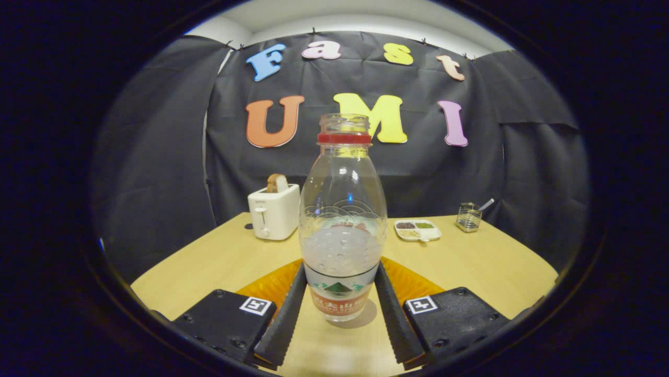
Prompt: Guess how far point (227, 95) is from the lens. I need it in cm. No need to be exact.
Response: It's roughly 63 cm from the lens.

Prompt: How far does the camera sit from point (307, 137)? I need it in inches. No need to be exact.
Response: Roughly 28 in from the viewpoint.

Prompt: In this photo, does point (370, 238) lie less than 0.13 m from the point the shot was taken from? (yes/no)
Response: Yes.

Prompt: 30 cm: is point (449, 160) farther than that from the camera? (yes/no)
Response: Yes.

